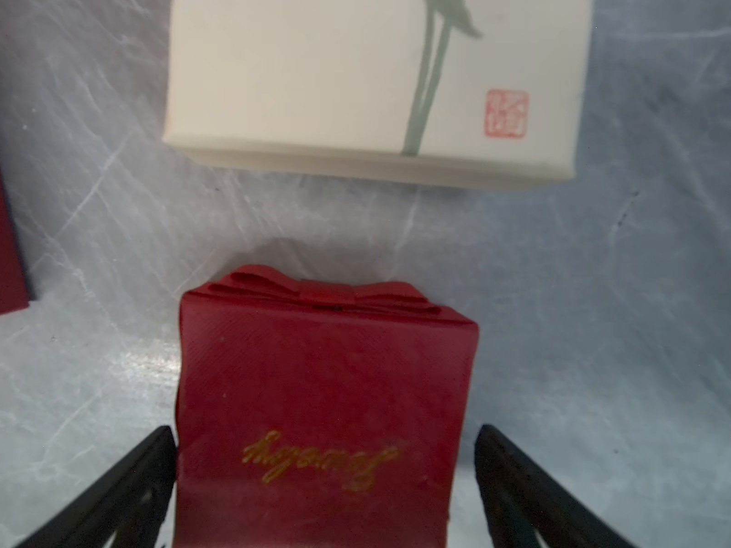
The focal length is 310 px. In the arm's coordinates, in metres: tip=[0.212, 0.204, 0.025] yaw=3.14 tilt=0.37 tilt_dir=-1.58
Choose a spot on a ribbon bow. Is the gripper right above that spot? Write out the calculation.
Ribbon bow: pixel (259, 282)
Spot straight below the gripper: (327, 442)
Offset right in the picture ≈ -0.020 m
Offset up in the picture ≈ 0.047 m
Picture right, in the arm's axes = (cos(yaw), sin(yaw)) = (cos(3.14), sin(3.14)) = (-1.000, 0.002)
Picture up, in the arm's axes = (-sin(yaw), cos(yaw)) = (-0.002, -1.000)
Move = offset right × picture right + offset up × picture up = -0.020 × (-1.000, 0.002) + 0.047 × (-0.002, -1.000) = (0.020, -0.047) m
Target = tip + move = (0.212, 0.204) + (0.020, -0.047) = (0.232, 0.157) m
Length of the move = √(0.020² + (-0.047)²) = 0.051 m
Lined up (within 0.02 m)? 0.051 ≥ 0.02, so no
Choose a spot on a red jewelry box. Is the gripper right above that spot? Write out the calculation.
Red jewelry box: pixel (326, 373)
Spot straight below the gripper: (327, 442)
Offset right in the picture ≈ 0.000 m
Offset up in the picture ≈ 0.024 m
Picture right, in the arm's axes = (cos(yaw), sin(yaw)) = (cos(3.14), sin(3.14)) = (-1.000, 0.002)
Picture up, in the arm's axes = (-sin(yaw), cos(yaw)) = (-0.002, -1.000)
Move = offset right × picture right + offset up × picture up = 0.000 × (-1.000, 0.002) + 0.024 × (-0.002, -1.000) = (0.000, -0.024) m
Target = tip + move = (0.212, 0.204) + (0.000, -0.024) = (0.212, 0.180) m
Length of the move = √(0.000² + (-0.024)²) = 0.024 m
Lined up (within 0.02 m)? 0.024 ≥ 0.02, so no
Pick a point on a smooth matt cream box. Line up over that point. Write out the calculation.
Smooth matt cream box: pixel (430, 92)
Spot straight below the gripper: (327, 442)
Offset right in the picture ≈ 0.021 m
Offset up in the picture ≈ 0.087 m
Picture right, in the arm's axes = (cos(yaw), sin(yaw)) = (cos(3.14), sin(3.14)) = (-1.000, 0.002)
Picture up, in the arm's axes = (-sin(yaw), cos(yaw)) = (-0.002, -1.000)
Move = offset right × picture right + offset up × picture up = 0.021 × (-1.000, 0.002) + 0.087 × (-0.002, -1.000) = (-0.021, -0.087) m
Target = tip + move = (0.212, 0.204) + (-0.021, -0.087) = (0.191, 0.117) m
Length of the move = √((-0.021)² + (-0.087)²) = 0.089 m
Lined up before the move (within 0.02 m)? 0.089 ≥ 0.02, so no
